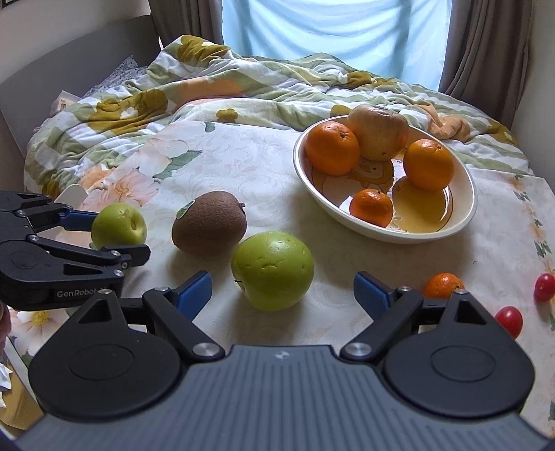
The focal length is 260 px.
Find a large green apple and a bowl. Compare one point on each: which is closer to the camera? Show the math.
Large green apple: at (272, 265), depth: about 15.0 cm
Bowl: at (459, 188), depth: about 22.9 cm
Depths: 15.0 < 22.9
Answer: large green apple
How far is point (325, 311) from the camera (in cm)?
17.3
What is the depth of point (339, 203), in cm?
23.7
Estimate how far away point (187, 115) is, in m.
0.71
